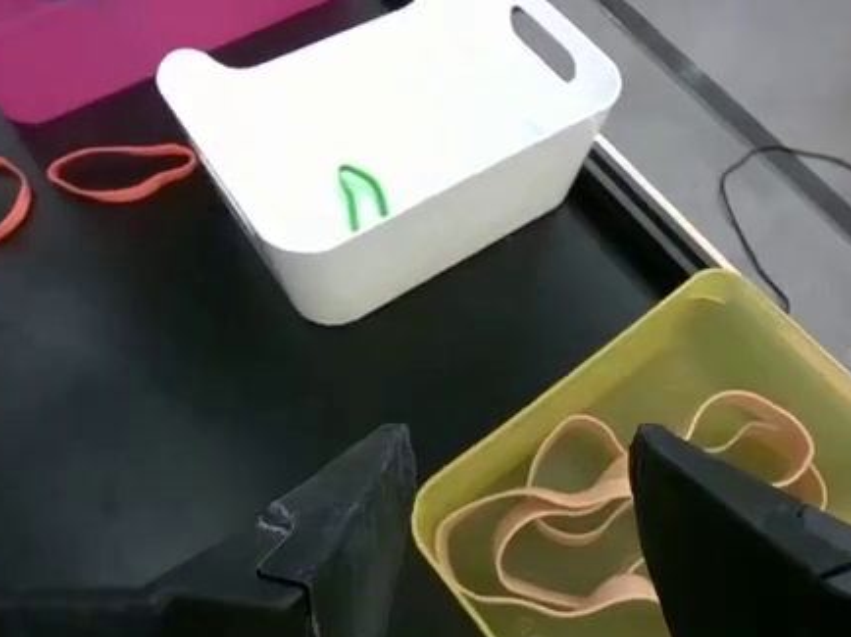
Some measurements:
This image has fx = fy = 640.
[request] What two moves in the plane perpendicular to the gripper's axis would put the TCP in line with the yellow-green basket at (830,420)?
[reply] The alignment correction needed for the yellow-green basket at (830,420) in the tool frame is 14.8 centimeters to the right and 7.3 centimeters down.
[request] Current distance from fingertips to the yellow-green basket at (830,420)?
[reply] The distance from the fingertips to the yellow-green basket at (830,420) is 22.8 centimeters.
